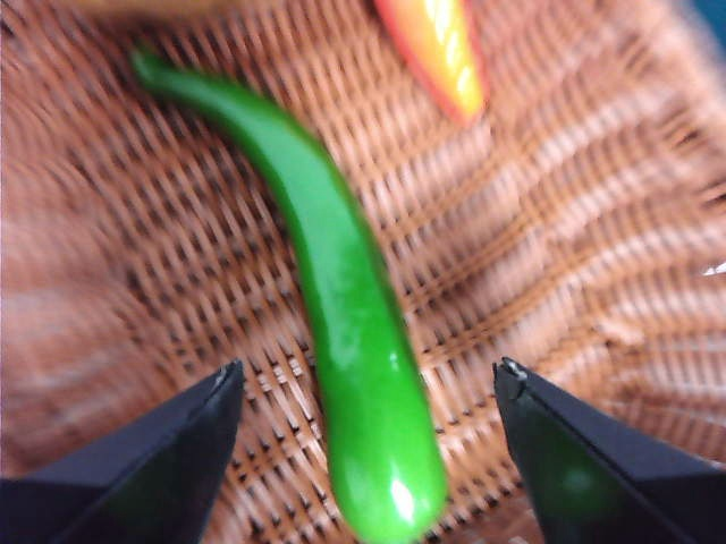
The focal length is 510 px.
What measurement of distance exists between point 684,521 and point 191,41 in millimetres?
181

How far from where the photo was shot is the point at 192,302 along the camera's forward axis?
16.3 centimetres

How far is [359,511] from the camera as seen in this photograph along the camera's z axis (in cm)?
13.2

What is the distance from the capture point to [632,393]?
17.1cm

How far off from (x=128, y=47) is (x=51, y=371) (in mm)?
106

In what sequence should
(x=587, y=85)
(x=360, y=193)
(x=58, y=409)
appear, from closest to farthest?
(x=58, y=409), (x=587, y=85), (x=360, y=193)

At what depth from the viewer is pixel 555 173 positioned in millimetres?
167

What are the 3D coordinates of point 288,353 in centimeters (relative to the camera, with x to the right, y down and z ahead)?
(-2.7, 2.6, 16.5)

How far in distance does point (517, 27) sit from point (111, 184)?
135 mm

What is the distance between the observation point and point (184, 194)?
16.7cm

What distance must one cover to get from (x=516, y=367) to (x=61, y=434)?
10.7 cm

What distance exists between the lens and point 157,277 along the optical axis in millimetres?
163

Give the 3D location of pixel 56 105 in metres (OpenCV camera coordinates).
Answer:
(-0.101, -0.053, 0.165)

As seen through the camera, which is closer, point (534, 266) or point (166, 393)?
point (166, 393)

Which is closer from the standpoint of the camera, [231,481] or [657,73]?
[657,73]

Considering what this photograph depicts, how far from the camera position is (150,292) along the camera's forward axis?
162mm

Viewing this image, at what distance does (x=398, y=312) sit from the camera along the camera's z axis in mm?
144

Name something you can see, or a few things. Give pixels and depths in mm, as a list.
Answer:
- pepper (342, 307): 137 mm
